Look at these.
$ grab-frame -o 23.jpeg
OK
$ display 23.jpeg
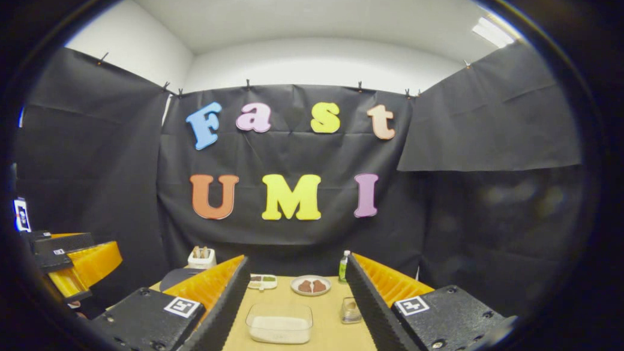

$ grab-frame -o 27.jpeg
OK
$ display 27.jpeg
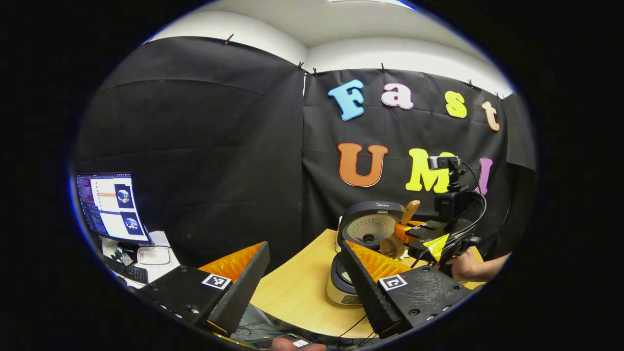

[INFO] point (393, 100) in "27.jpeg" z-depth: 0.78 meters
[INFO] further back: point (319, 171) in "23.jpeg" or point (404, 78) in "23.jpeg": point (404, 78) in "23.jpeg"
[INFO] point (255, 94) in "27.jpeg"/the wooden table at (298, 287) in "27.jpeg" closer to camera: the wooden table at (298, 287) in "27.jpeg"
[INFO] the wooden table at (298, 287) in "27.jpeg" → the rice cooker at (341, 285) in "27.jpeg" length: 0.19 meters
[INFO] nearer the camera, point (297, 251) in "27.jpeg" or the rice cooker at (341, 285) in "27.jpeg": the rice cooker at (341, 285) in "27.jpeg"
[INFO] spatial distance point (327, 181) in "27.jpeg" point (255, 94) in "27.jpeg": 0.74 meters
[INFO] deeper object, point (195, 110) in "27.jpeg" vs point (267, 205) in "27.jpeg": point (267, 205) in "27.jpeg"
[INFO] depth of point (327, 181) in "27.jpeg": 1.00 meters
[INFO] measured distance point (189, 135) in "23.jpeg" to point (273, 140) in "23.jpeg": 0.56 meters
